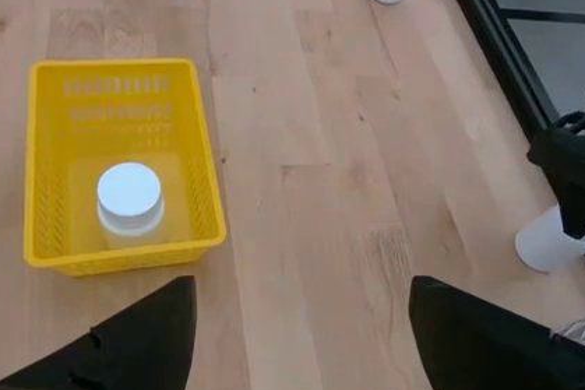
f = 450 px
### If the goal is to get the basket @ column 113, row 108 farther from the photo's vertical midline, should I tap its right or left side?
right

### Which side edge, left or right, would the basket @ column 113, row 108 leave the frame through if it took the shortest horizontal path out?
left

